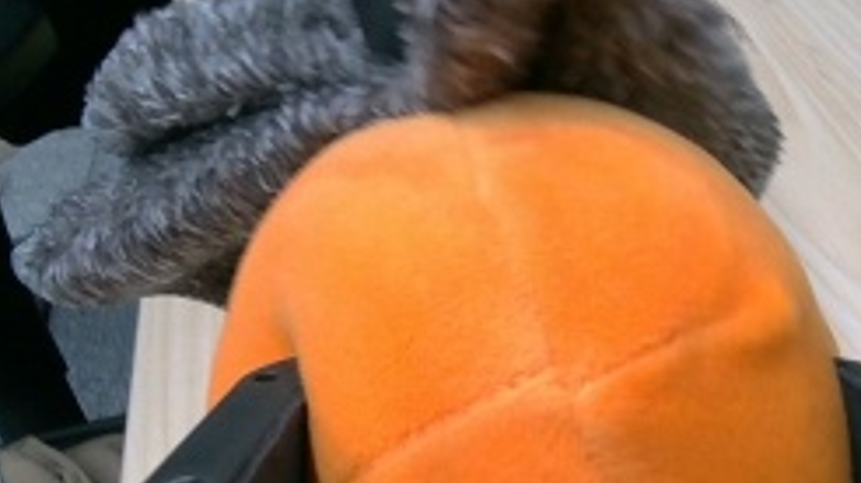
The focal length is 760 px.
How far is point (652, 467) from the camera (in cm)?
7.3
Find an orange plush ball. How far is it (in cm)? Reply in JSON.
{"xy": [523, 278], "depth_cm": 7.7}
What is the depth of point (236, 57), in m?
0.121
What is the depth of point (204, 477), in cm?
6.9
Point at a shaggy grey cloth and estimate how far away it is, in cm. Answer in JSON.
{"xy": [575, 12], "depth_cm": 10.9}
